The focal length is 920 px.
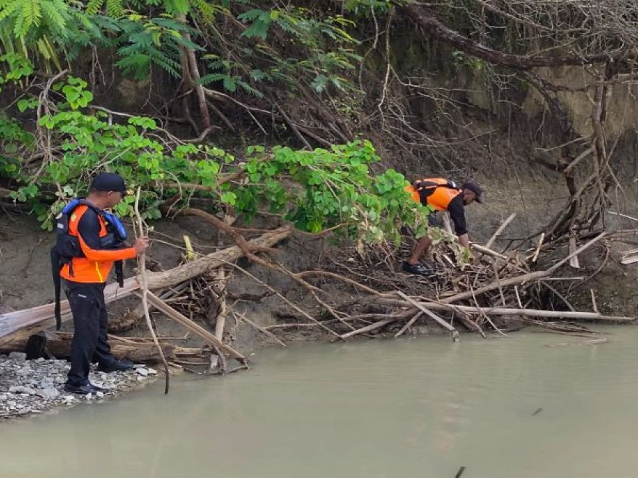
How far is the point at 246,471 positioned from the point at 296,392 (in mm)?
1744

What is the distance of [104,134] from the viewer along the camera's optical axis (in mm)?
8101

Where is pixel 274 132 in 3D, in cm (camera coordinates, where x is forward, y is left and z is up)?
(1045, 50, 121)

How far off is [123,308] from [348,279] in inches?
84.3

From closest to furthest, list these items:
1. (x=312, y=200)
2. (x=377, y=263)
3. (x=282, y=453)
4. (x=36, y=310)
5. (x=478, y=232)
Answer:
(x=282, y=453) → (x=36, y=310) → (x=312, y=200) → (x=377, y=263) → (x=478, y=232)

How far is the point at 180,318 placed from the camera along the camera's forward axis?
7.24 meters

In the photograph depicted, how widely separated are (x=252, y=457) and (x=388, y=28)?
6.75 metres

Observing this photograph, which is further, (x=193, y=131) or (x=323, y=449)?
(x=193, y=131)

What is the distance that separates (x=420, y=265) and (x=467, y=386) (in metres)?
2.66

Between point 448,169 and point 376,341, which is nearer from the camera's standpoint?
point 376,341

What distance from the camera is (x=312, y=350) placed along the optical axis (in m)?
8.48

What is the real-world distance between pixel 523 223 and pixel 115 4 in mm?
6178

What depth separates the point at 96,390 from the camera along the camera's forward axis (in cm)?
669

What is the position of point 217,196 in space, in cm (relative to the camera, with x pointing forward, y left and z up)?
(852, 93, 39)

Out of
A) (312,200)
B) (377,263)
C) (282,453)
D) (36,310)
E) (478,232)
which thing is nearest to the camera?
(282,453)

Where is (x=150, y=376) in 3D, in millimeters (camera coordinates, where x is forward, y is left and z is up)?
(7265, 1317, -1079)

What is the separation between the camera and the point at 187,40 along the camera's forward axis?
8.80 metres

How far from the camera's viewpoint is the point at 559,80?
1231 centimetres

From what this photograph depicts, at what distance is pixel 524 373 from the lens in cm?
766

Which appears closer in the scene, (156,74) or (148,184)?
(148,184)

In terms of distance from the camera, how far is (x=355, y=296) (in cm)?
940

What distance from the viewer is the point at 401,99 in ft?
38.5

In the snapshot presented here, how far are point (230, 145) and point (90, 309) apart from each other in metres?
4.09
